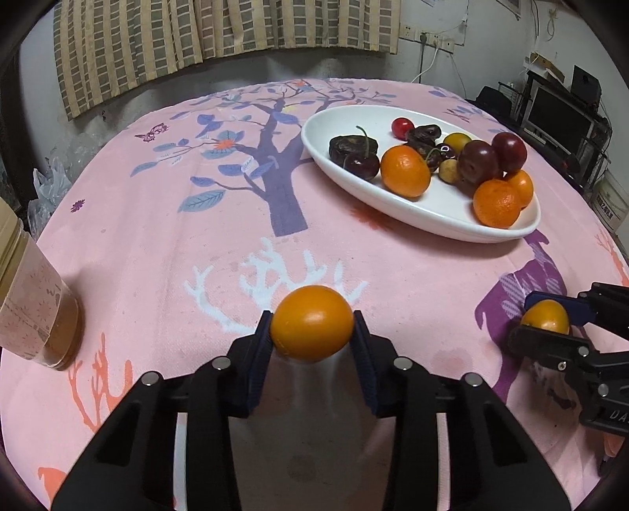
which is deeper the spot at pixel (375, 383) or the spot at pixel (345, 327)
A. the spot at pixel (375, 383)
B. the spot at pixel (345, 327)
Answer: B. the spot at pixel (345, 327)
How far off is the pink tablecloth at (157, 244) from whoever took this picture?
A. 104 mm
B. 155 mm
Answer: B. 155 mm
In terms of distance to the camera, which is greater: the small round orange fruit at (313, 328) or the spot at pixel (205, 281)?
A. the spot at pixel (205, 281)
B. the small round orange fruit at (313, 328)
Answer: A. the spot at pixel (205, 281)
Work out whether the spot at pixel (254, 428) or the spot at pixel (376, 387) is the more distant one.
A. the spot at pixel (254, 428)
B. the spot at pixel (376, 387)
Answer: A. the spot at pixel (254, 428)
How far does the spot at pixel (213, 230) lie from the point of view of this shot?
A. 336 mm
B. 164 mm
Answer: B. 164 mm
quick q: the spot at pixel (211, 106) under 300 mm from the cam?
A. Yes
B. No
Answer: B. No
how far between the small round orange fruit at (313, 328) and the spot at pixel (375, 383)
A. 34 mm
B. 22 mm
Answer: A. 34 mm
